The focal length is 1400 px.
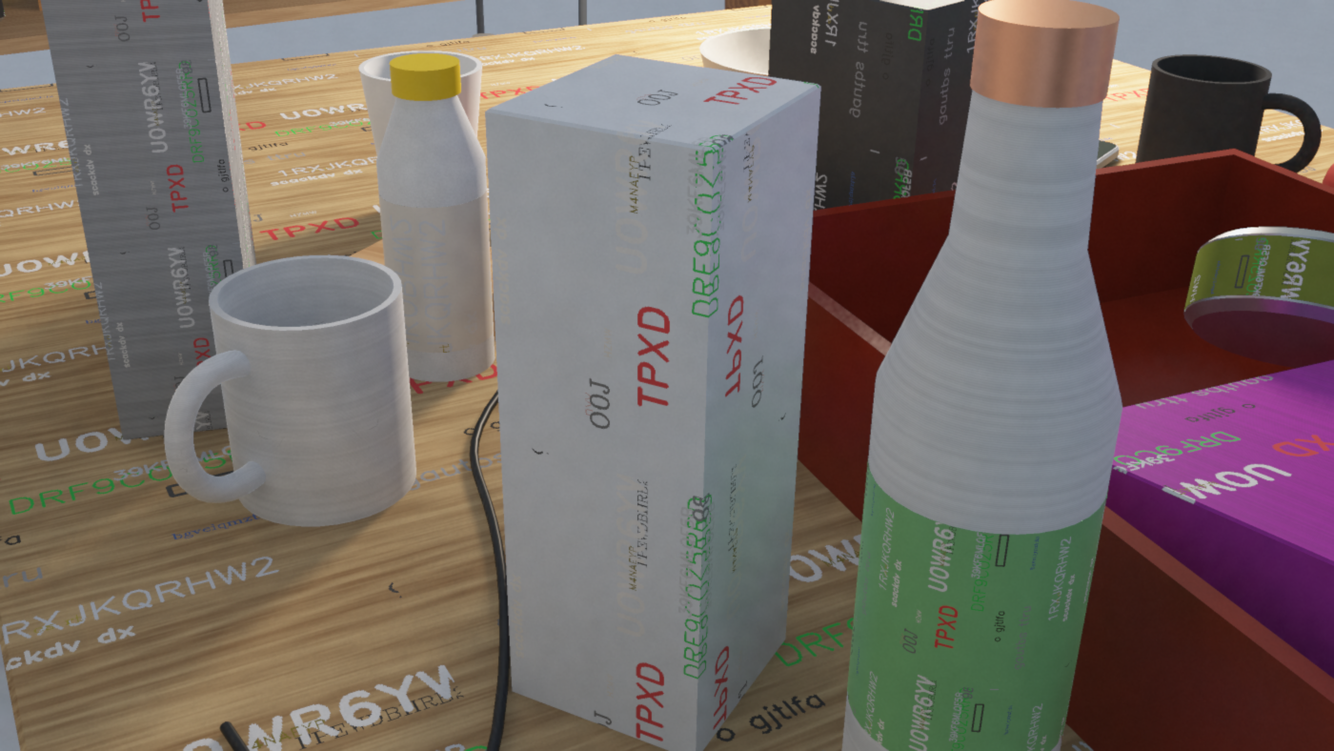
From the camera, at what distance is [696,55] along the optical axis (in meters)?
1.189

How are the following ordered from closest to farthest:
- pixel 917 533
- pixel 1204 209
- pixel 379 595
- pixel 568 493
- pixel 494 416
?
1. pixel 917 533
2. pixel 568 493
3. pixel 379 595
4. pixel 494 416
5. pixel 1204 209

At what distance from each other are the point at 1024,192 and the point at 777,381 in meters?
0.122

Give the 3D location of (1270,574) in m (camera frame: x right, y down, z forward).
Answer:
(0.167, 0.055, 0.389)

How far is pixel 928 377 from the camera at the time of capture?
1.080 ft

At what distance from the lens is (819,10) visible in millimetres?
707

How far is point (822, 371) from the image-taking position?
55.4 centimetres

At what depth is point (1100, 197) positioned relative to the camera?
0.699m

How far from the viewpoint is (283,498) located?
534mm

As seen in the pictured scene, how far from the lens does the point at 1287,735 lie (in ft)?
1.168

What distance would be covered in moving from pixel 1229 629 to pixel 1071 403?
0.094 meters

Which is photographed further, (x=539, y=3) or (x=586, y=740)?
(x=539, y=3)

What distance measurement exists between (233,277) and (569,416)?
210mm

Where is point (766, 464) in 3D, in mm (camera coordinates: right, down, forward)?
(30, 27, 422)

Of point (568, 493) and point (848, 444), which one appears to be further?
point (848, 444)

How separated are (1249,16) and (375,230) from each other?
4.903 m

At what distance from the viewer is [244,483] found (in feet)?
1.719

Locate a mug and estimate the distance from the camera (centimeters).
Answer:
(1216, 110), 85.2 centimeters
